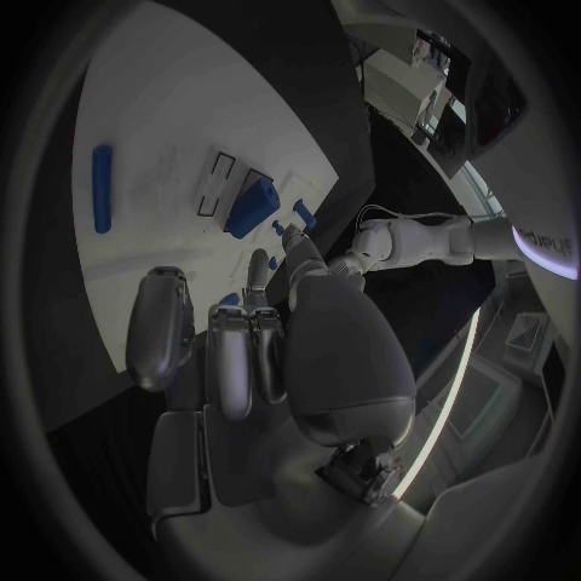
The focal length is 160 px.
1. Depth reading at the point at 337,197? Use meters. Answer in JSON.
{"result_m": 0.404}
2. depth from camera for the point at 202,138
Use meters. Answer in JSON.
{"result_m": 0.105}
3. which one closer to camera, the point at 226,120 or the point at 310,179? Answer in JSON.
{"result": "point at 226,120"}
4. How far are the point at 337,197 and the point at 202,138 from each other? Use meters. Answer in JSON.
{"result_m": 0.377}
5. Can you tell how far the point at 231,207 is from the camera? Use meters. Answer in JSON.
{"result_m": 0.180}
